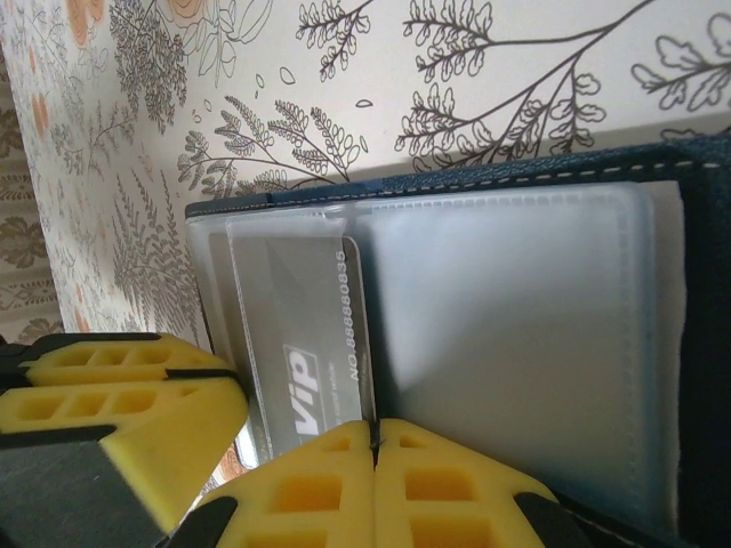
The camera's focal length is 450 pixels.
> Please give distance of the surface at x=449, y=292 from the surface at x=270, y=212.
A) 0.06 m
B) 0.03 m
C) 0.11 m
D) 0.22 m
A) 0.06 m
> What's the range from the camera to the surface at x=474, y=246?
A) 0.07 m
B) 0.03 m
A) 0.07 m
> Which is the more faraway one, the surface at x=366, y=31 or the surface at x=270, y=212?
A) the surface at x=270, y=212
B) the surface at x=366, y=31
A) the surface at x=270, y=212
> How far are the surface at x=23, y=514 and the surface at x=366, y=31 from each other?
A) 0.14 m
B) 0.29 m
C) 0.61 m
A) 0.14 m
> Given 0.07 m, is the surface at x=195, y=87 nearer the camera than that?
A) Yes
B) No
B) No
> Which has the lower depth value, the surface at x=449, y=292 or the surface at x=23, y=514?
A) the surface at x=23, y=514
B) the surface at x=449, y=292
B) the surface at x=449, y=292
